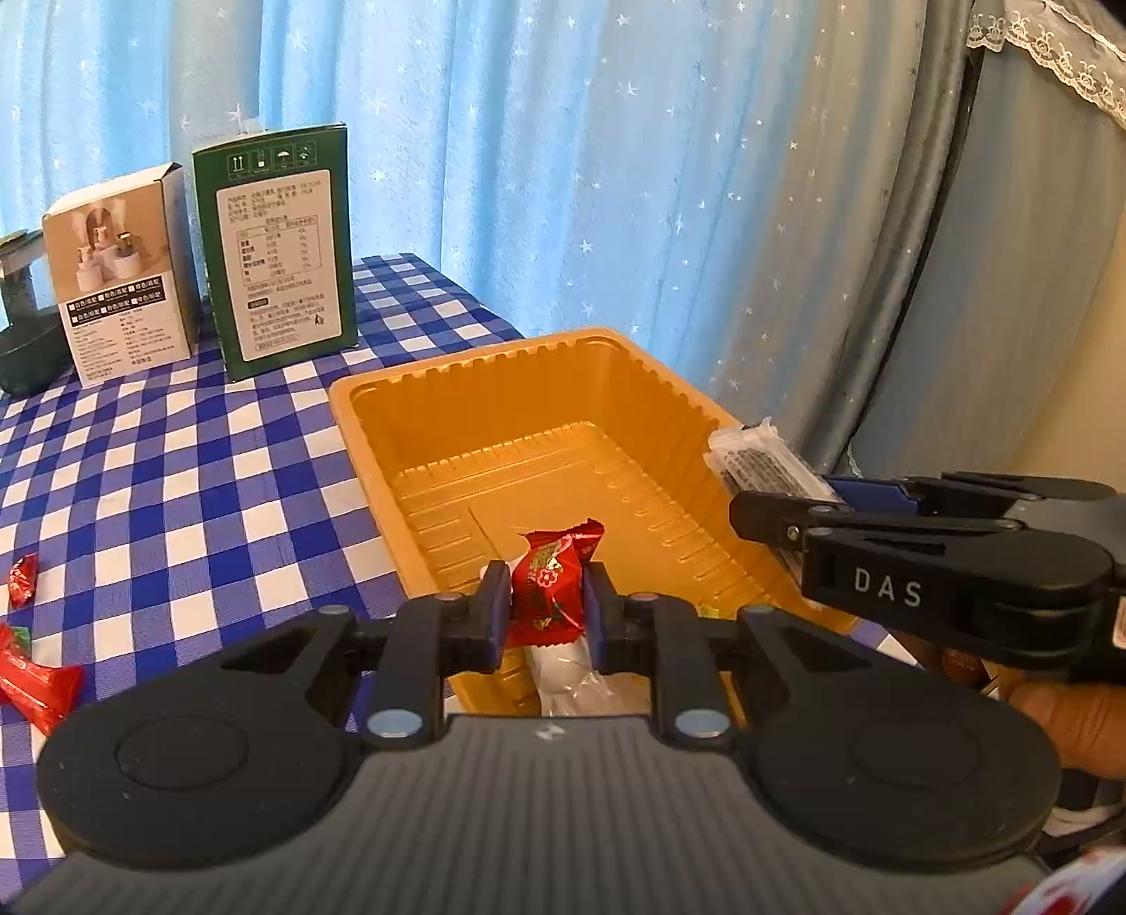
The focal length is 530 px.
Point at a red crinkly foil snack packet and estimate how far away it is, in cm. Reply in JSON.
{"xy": [549, 573], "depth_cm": 14.5}
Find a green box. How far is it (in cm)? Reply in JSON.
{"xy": [271, 195], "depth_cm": 32.8}
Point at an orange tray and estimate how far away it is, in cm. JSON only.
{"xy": [475, 449], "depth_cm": 35.4}
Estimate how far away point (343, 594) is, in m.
0.255
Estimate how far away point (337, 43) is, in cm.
48.0
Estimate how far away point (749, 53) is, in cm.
63.7
